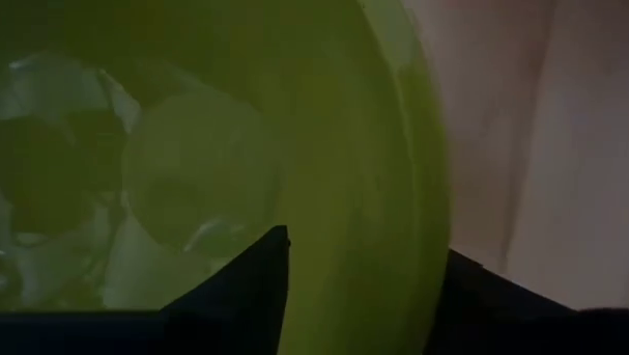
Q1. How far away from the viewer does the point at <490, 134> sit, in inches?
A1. 5.6 in.

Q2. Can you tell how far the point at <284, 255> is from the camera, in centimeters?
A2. 8.9 cm.

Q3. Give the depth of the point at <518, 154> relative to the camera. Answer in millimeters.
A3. 142 mm.

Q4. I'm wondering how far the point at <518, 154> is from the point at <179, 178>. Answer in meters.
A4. 0.151 m.

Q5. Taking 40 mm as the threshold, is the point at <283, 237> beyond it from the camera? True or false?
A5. True.

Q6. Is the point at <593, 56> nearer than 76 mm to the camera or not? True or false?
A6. False.

